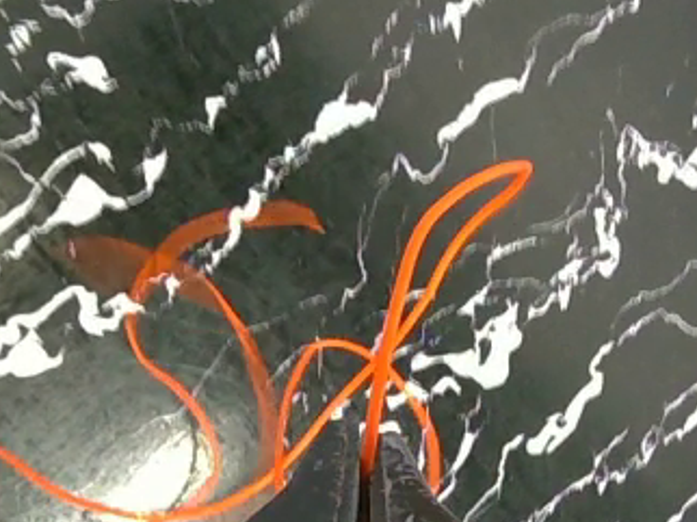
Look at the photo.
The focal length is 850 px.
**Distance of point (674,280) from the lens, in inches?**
16.6 in

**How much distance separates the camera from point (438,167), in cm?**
37.6 cm

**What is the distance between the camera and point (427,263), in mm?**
374 mm

